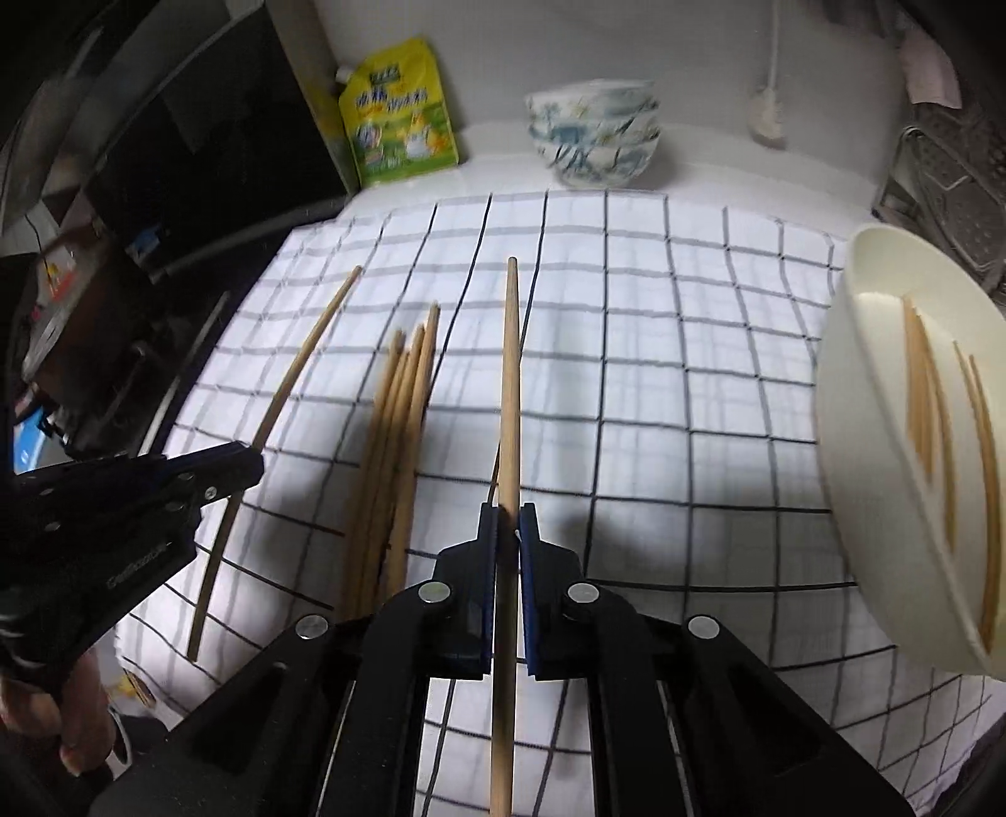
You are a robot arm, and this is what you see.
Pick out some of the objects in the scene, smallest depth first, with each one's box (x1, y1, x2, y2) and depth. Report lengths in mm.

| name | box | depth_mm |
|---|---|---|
| checkered tablecloth | [118, 191, 1003, 817] | 207 |
| floral ceramic bowl | [529, 112, 659, 146] | 223 |
| floral ceramic bowl | [534, 137, 658, 189] | 262 |

